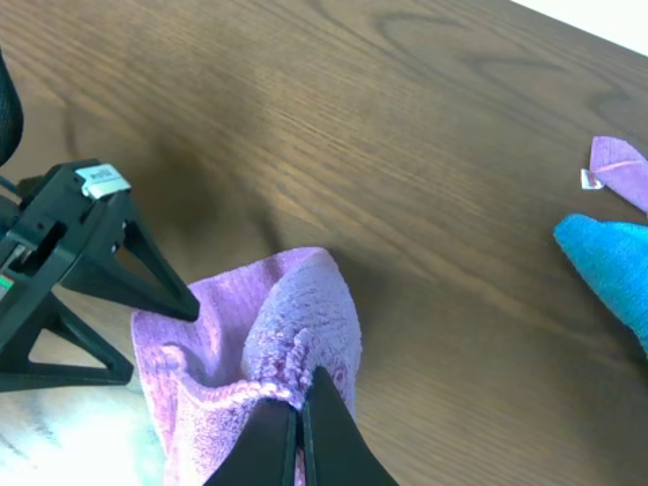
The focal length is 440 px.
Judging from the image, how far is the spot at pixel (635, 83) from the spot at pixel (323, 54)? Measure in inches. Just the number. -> 13.3
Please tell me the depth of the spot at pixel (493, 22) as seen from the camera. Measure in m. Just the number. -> 0.494
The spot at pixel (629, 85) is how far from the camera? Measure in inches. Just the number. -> 19.3
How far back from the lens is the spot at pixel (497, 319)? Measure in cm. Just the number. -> 38.8
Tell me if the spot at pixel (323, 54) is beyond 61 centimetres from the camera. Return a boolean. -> false
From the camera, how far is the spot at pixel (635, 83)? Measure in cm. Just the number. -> 49.2
